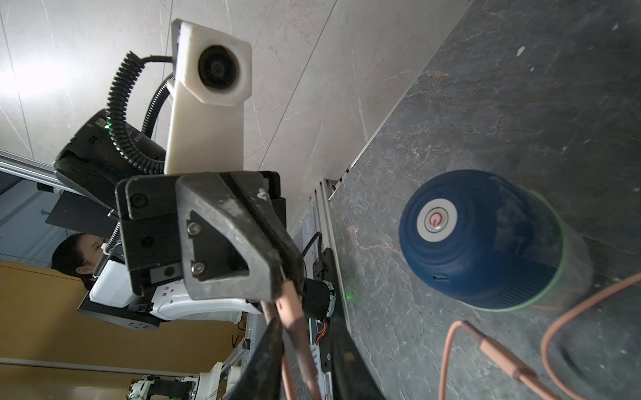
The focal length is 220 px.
(1) In the wrist camera, up or down from the end effector centerline, how far is the navy blue cordless meat grinder at column 478, row 239?
Solution: Up by 1 cm
(2) How far is the navy blue cordless meat grinder at column 478, row 239 laterally from where the fingertips are?
A: left by 10 cm B: right by 10 cm
Solution: B
(3) How far forward along the gripper's pointing direction does the navy blue cordless meat grinder at column 478, row 239 sit relative to the gripper's fingertips?
A: 8 cm B: 5 cm
Solution: B
